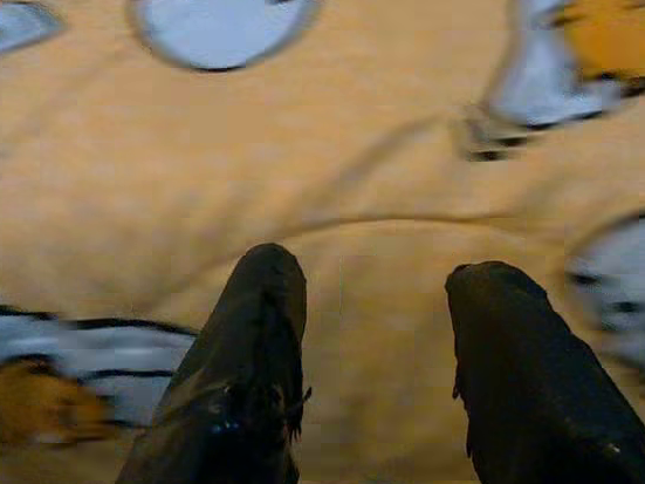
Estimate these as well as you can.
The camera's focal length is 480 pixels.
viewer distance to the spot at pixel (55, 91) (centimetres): 28
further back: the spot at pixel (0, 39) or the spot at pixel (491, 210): spot at pixel (0, 39)
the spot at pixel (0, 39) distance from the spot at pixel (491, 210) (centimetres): 33
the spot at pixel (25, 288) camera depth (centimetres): 27
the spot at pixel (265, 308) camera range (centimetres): 7
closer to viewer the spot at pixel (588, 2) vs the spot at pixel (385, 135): spot at pixel (385, 135)
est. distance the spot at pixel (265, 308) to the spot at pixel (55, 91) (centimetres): 27
